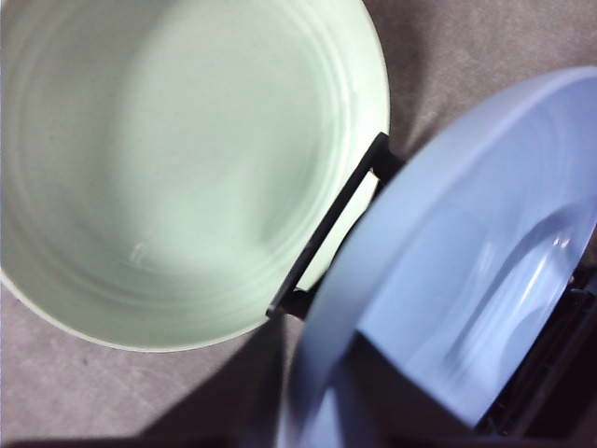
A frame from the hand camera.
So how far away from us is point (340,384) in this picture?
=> around 95 millimetres
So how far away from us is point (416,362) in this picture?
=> around 177 millimetres
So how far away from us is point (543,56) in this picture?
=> around 262 millimetres
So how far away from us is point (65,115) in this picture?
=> around 166 millimetres
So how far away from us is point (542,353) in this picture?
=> around 236 millimetres
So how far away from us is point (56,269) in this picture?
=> around 177 millimetres
